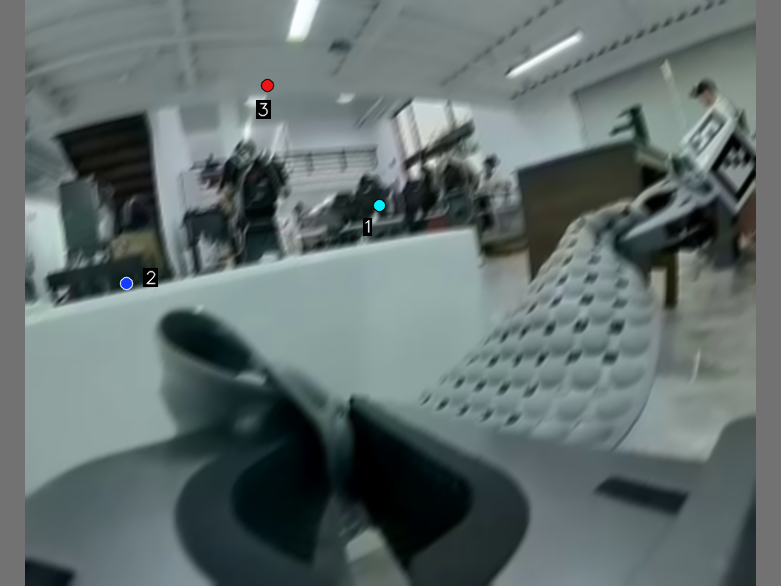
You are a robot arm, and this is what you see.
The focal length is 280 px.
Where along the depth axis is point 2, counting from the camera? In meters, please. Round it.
about 1.9 meters
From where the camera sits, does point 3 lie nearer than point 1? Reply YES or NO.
YES
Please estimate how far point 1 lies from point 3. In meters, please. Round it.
about 2.2 meters
